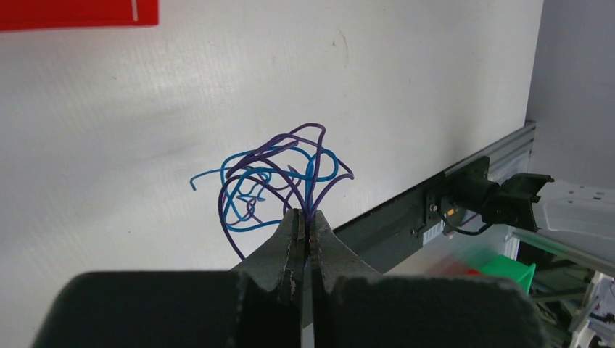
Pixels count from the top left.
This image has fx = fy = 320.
Please report the distance between the lens and the point at 138,233. Answer: It's about 0.291 metres away.
What distance separates the point at 462,250 from the camera? Answer: Somewhere near 0.699 metres.
How far are the point at 124,67 and the point at 462,250 from each other? Answer: 0.713 metres or so.
Of the point at 405,243 and the point at 124,67, which is a longer way from the camera? Answer: I think the point at 405,243.
the depth at the point at 531,322? Answer: Around 0.029 metres.
In this photo, does the point at 407,265 lie less than 1 metre from the point the shot was taken from? Answer: yes
Need depth of the point at 381,78 from the camera. Answer: Approximately 0.403 metres.
